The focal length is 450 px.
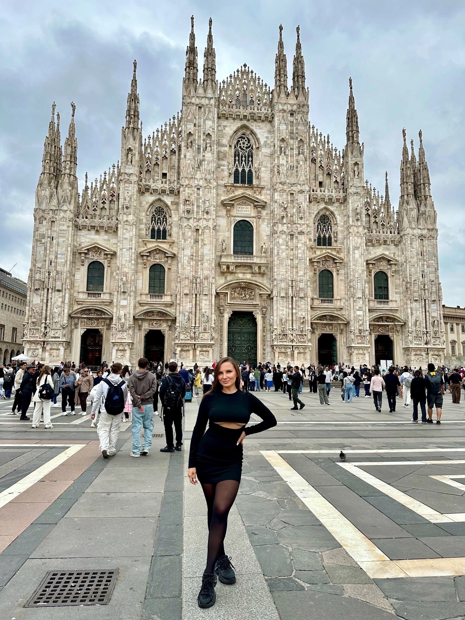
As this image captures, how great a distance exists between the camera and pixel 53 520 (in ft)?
15.9

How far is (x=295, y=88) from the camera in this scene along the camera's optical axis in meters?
35.5

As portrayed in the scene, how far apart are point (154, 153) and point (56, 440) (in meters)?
28.9

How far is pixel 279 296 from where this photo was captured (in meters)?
33.2

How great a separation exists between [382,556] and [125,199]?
104 feet

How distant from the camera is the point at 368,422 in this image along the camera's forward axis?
13.3 m

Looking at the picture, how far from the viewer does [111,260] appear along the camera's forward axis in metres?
33.4

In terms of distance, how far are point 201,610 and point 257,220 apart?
33132 mm

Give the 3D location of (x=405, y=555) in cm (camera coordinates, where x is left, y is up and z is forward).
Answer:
(-156, -222, 405)

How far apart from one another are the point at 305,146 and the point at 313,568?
34.7 meters

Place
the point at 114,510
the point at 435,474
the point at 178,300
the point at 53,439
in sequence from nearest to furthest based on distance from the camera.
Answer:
the point at 114,510 < the point at 435,474 < the point at 53,439 < the point at 178,300

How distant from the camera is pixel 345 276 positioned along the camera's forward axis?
34.7m

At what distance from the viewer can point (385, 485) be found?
632cm

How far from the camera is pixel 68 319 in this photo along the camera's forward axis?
3198 centimetres

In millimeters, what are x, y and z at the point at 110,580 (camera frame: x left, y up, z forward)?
(968, -2142, 3549)

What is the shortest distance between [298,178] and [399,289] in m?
11.8

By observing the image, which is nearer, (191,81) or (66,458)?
(66,458)

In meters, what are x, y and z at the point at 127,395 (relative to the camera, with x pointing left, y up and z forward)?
(2.37, -1.95, 10.20)

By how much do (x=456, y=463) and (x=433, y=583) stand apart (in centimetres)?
487

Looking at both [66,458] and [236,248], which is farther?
[236,248]

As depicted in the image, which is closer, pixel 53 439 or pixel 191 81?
pixel 53 439

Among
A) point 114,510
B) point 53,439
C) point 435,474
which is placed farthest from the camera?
point 53,439

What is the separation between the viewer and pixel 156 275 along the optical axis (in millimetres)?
33875
